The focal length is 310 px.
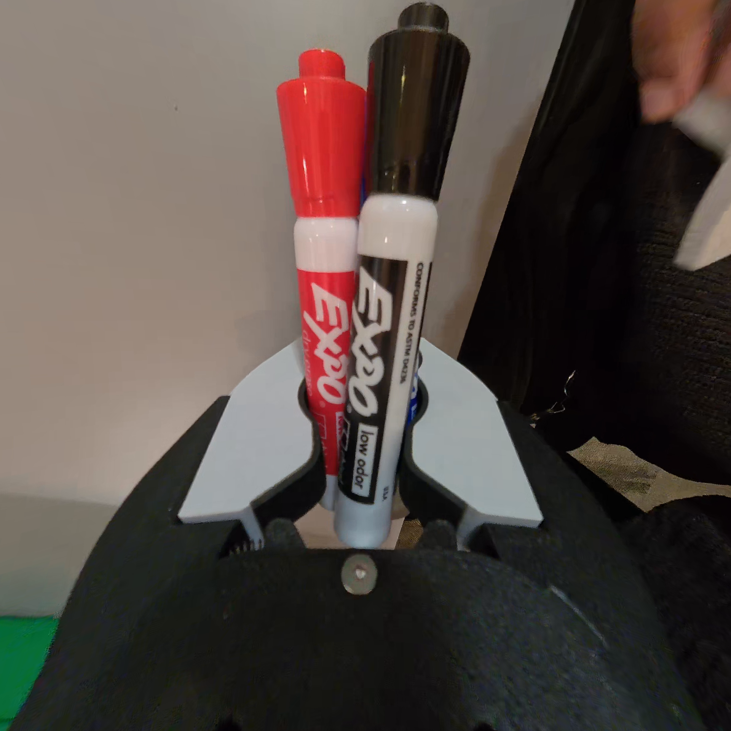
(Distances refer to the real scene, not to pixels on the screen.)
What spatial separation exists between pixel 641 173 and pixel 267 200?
227 millimetres

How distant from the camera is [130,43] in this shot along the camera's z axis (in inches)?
4.84

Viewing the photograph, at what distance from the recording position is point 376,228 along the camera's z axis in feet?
0.20

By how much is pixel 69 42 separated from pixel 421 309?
177 mm

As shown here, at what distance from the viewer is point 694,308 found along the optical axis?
176 millimetres

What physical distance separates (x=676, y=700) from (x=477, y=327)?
0.847 feet

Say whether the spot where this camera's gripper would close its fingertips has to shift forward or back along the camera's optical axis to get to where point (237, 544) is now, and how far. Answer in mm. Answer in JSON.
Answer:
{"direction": "back", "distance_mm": 82}

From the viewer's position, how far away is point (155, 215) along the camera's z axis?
142mm

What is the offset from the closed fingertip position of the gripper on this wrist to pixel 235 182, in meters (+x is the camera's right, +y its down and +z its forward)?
(-0.060, -0.078, 0.001)

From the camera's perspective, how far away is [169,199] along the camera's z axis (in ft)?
0.46

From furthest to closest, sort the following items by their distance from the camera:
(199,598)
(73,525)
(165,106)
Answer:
(73,525), (165,106), (199,598)

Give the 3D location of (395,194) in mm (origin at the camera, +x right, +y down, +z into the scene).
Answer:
(6, -33, 59)

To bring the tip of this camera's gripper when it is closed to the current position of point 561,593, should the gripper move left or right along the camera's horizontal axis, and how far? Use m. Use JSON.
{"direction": "right", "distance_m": 0.034}

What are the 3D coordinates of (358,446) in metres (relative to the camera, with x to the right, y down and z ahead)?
(-0.002, 0.021, 0.080)

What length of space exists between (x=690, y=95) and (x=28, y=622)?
398mm

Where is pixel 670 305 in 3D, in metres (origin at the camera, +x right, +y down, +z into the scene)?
(0.181, -0.036, 0.182)

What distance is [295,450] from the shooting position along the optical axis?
3.01 inches

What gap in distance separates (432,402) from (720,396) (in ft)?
0.66

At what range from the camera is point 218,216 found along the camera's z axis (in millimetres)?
148

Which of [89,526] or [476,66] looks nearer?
[476,66]

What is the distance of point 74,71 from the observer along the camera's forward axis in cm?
12.2

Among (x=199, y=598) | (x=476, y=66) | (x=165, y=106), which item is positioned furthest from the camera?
(x=476, y=66)

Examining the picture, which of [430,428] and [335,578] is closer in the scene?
[335,578]

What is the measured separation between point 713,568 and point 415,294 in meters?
0.28

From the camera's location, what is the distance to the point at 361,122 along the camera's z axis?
6.2cm

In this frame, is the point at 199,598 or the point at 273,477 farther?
the point at 273,477

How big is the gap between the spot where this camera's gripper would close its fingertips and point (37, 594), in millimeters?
252
